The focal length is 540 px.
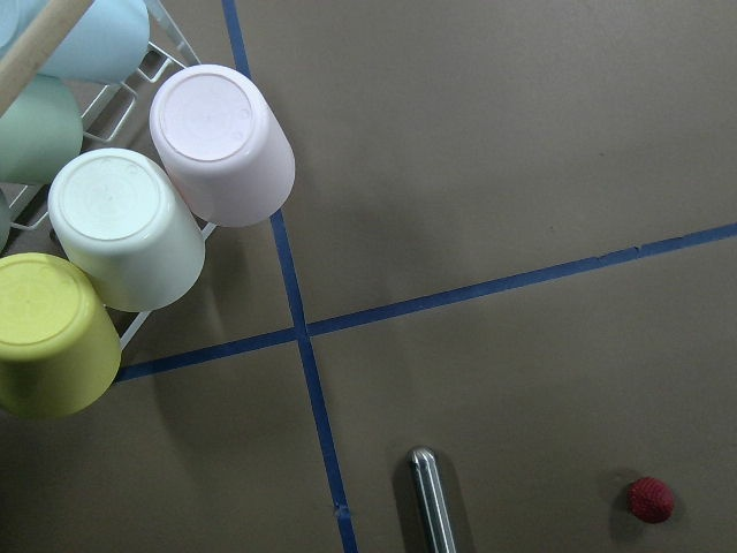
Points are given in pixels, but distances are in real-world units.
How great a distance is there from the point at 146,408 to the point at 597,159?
390 millimetres

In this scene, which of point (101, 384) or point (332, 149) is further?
point (332, 149)

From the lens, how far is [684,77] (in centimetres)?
42.1

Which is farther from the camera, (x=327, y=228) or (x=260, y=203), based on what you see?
(x=327, y=228)

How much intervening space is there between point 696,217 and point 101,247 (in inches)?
16.23

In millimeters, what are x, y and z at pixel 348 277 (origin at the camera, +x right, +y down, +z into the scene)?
(-16, -2, 406)

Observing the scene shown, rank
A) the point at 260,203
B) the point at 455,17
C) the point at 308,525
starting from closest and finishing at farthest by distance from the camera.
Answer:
the point at 260,203 < the point at 308,525 < the point at 455,17

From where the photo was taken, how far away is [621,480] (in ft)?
1.302

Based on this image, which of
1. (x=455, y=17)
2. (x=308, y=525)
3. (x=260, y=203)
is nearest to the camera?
(x=260, y=203)

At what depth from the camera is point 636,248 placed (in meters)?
0.411

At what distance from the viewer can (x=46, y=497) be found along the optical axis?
1.281 feet

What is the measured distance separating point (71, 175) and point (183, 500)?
0.828ft

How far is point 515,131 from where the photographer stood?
416 millimetres

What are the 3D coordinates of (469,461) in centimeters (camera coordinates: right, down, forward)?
(7.4, 13.5, 39.6)

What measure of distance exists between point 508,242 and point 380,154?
4.68 inches

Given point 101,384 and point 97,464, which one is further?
point 97,464

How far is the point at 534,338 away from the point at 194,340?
0.256 meters

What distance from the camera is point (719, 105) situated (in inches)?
16.53

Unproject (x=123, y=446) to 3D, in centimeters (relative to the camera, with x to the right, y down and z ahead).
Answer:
(-18.1, 12.3, 39.4)

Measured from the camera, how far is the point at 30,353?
24.8 cm

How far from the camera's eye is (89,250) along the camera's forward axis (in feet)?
0.829

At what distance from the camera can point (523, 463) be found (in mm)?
397

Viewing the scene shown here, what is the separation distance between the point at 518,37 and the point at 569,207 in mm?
141
